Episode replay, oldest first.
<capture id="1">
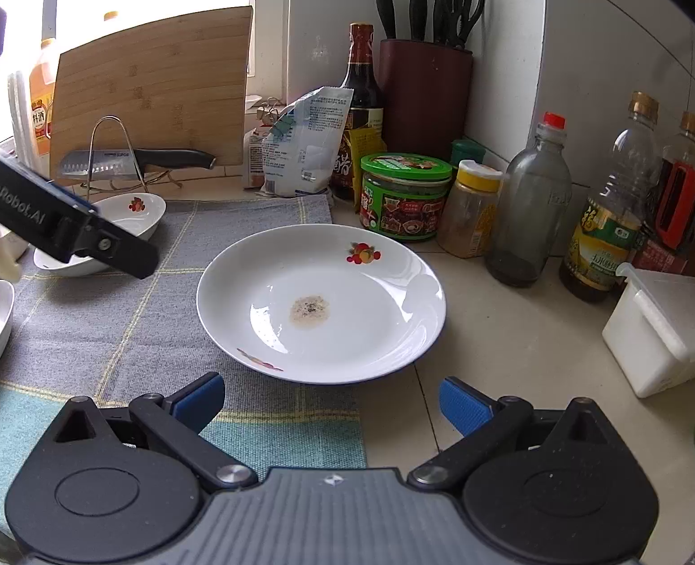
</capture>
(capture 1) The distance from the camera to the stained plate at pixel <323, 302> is 26.5 cm.
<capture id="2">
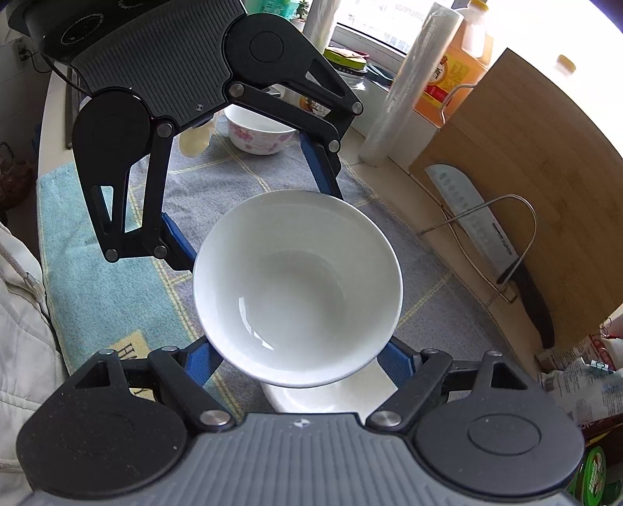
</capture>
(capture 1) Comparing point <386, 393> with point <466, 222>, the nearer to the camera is point <386, 393>.
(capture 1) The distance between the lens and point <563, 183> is 24.2 cm.
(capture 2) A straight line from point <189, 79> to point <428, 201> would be 43.6 cm long.
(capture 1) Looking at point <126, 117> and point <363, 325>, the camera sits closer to point <363, 325>.
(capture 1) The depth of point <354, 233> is 31.2 cm.
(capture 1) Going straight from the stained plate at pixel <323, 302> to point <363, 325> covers 4.0 cm.
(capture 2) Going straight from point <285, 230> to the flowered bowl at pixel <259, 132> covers 23.2 cm.
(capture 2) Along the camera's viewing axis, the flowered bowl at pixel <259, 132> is 33.7 cm out.
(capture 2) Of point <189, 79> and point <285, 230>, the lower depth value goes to point <189, 79>.
